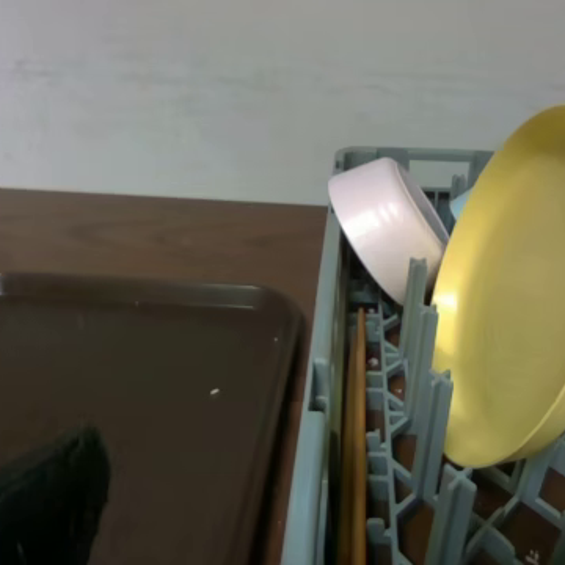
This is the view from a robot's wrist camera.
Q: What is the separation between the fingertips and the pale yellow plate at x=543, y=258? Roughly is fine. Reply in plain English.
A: Measured at the fingertips, my distance to the pale yellow plate at x=543, y=258 is 213 mm.
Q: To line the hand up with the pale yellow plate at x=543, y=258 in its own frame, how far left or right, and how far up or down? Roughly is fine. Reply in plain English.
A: The sideways and vertical offset from the gripper's axis to the pale yellow plate at x=543, y=258 is 104 mm right and 32 mm down.
